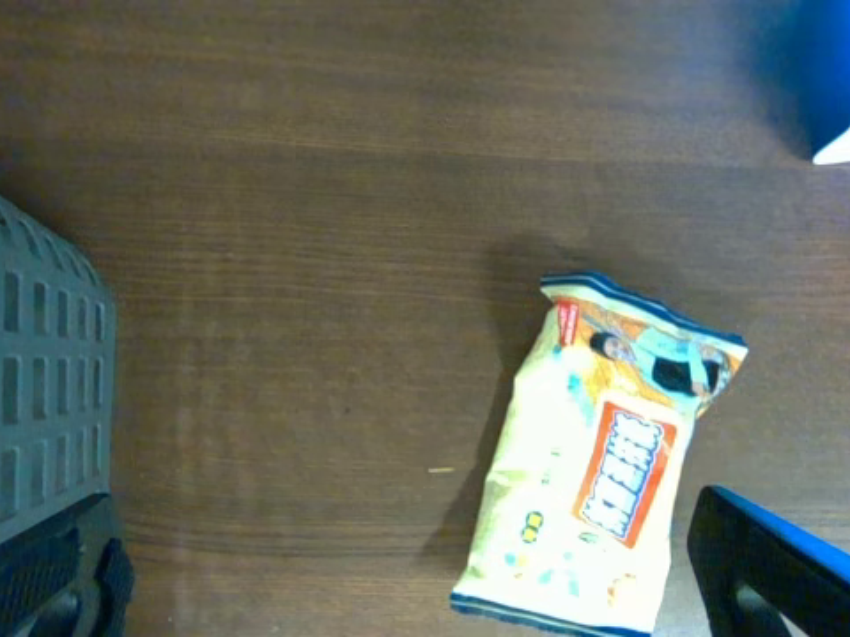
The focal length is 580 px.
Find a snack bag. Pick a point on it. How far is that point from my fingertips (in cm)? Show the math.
Where the fingertips would meet: pixel (406, 523), depth ≈ 9.5 cm
Snack bag: pixel (627, 370), depth ≈ 33.8 cm
Forward = object depth − fingertip depth = 33.8 − 9.5 = 24.3 cm
Right of the fingertips ≈ 12.8 cm
Down from the fingertips ≈ -0.4 cm
Straight-line distance = √(forward² + right² + down²) = √(24.3² + 12.8² + (-0.4)²) = 27.5 cm
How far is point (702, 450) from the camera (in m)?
0.385
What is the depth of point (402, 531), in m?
0.369
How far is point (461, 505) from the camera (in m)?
0.372
